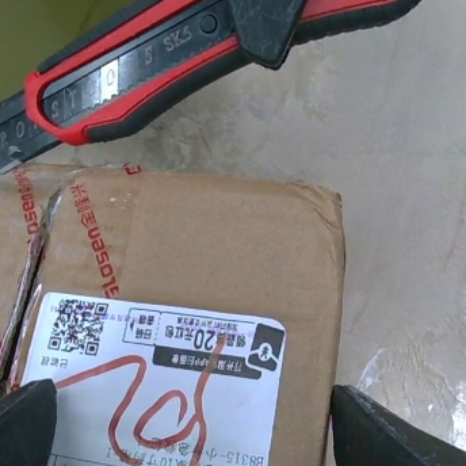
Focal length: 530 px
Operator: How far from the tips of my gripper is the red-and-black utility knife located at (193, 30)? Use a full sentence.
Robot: The gap from the gripper tips to the red-and-black utility knife located at (193, 30) is around 0.109 meters.
